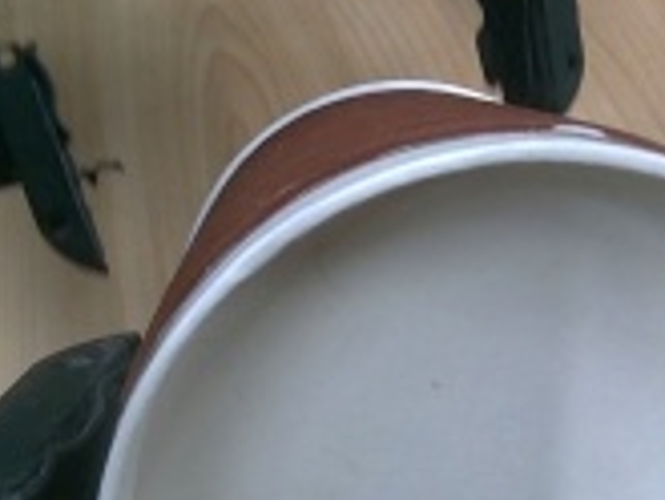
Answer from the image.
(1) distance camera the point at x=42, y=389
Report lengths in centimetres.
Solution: Roughly 8.6 cm.
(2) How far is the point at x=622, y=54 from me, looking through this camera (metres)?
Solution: 0.291 m.
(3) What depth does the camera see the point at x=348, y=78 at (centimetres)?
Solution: Maybe 31.1 cm.
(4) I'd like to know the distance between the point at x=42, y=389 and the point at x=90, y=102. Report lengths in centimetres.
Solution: Close to 26.3 cm.
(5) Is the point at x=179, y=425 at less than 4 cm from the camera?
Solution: no
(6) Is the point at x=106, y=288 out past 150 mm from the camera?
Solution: yes
